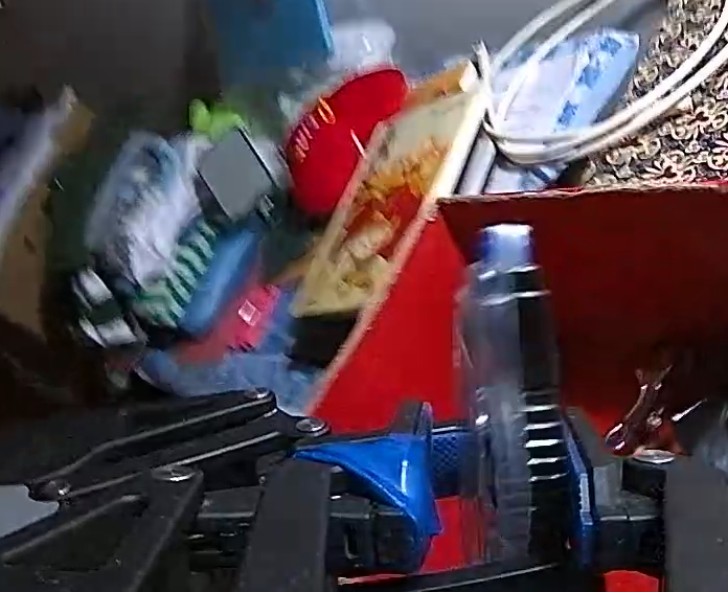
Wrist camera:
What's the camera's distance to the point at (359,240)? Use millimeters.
Approximately 608 mm.
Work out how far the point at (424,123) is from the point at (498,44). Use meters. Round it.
My estimate is 0.23 m.
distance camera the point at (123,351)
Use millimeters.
Close to 835 mm.
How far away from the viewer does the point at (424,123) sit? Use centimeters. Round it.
Maybe 63 cm.
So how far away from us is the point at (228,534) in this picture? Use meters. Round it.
Maybe 0.09 m.
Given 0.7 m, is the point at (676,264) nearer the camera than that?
yes
